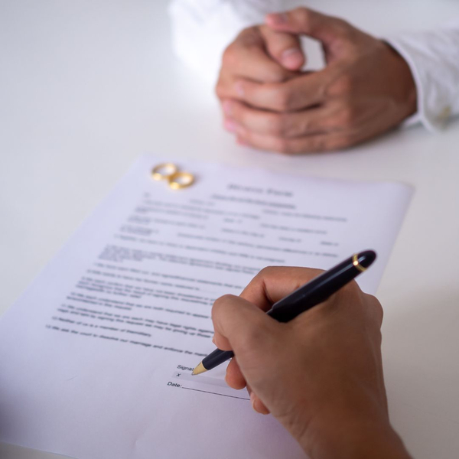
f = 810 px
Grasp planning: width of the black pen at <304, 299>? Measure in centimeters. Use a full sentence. The black pen at <304, 299> measures 1.4 cm across.
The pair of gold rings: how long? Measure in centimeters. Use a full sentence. In the real world, the longest dimension of the pair of gold rings is about 3.6 cm.
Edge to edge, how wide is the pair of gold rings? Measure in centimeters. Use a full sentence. To fit around the pair of gold rings, the fingers should spread 1.8 cm.
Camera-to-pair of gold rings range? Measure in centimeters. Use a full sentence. The depth of the pair of gold rings is 69.2 cm.
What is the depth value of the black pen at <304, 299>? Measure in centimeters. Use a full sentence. Looking through the camera, the black pen at <304, 299> is about 47.4 cm away.
